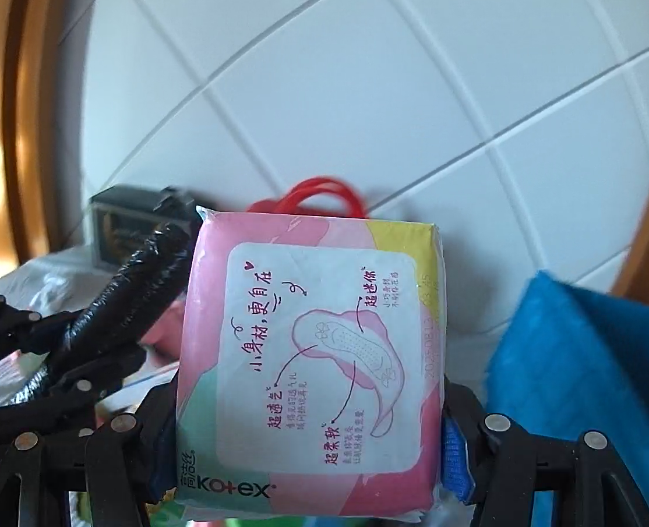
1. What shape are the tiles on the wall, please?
The wall tiles are four-sided, like squares or rectangles.
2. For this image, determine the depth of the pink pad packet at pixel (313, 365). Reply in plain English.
It's about 3.1 inches away.
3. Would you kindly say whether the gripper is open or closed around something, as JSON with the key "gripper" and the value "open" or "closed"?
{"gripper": "closed"}
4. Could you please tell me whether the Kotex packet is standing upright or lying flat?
The Kotex packet is being held upright.
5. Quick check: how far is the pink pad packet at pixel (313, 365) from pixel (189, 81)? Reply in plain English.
My estimate is 29.3 inches.
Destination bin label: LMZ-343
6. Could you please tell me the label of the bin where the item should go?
The item should go in the bin labelled LMZ-343.
